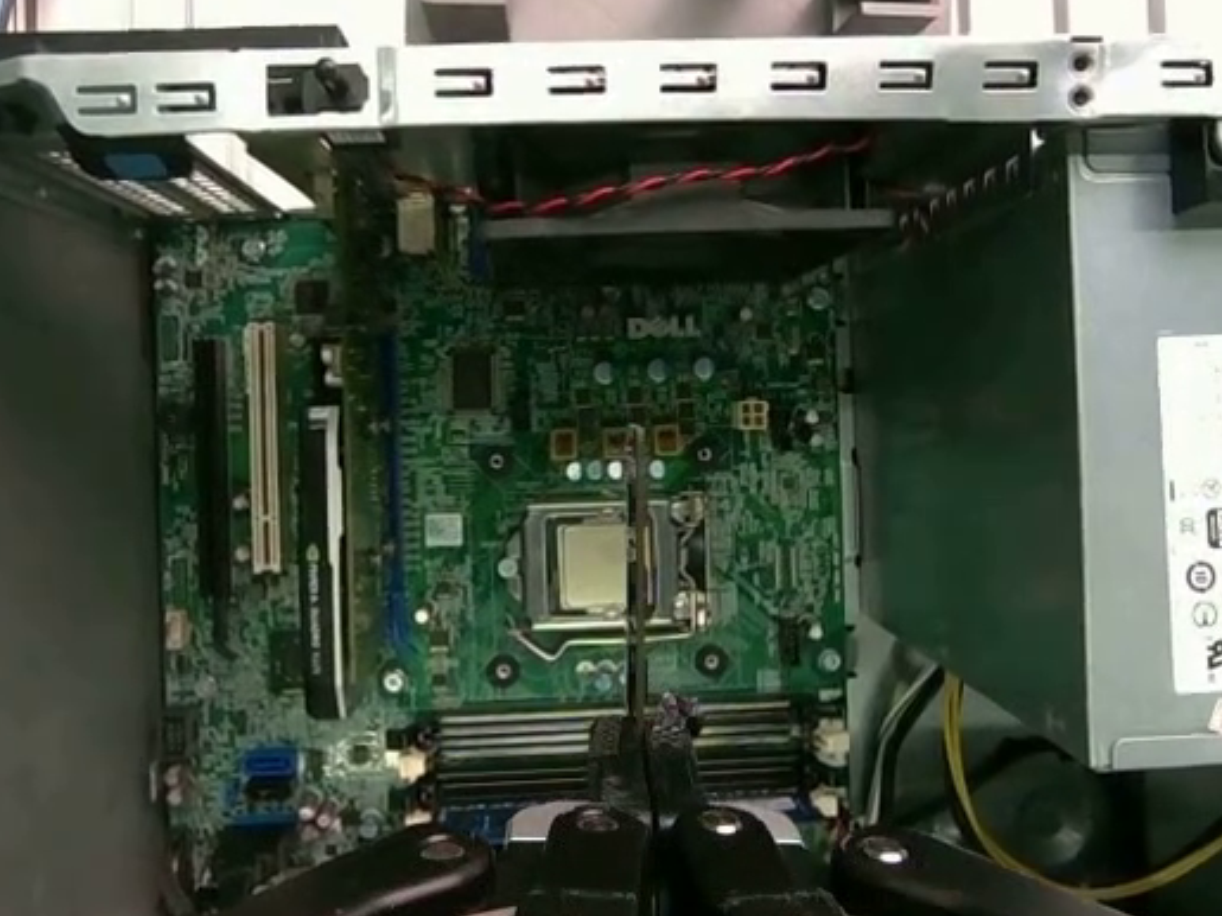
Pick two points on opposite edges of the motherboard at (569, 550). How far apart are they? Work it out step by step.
Physical size ≈ 24.2 cm
Edge pixels: (164, 556), (840, 547)
Size in the image = √((840 − 164)² + (556 − 547)²) = 676 px
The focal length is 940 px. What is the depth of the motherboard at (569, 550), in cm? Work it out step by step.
Depth = focal length × physical size / size in the image = 940 × 24.2 / 676 = 33.7 cm
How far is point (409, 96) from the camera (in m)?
0.182
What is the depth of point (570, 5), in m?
0.351
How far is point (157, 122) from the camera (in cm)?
18.0
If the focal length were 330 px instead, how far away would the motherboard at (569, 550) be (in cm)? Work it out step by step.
Depth = focal length × physical size / size in the image = 330 × 24.2 / 676 = 11.8 cm
